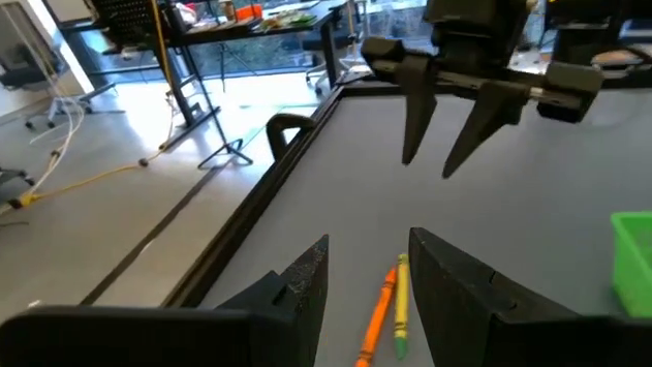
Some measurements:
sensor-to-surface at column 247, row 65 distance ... 3.51 m
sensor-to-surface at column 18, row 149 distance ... 3.11 m
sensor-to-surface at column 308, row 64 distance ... 3.38 m
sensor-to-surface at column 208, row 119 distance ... 2.94 m
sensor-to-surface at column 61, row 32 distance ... 3.46 m
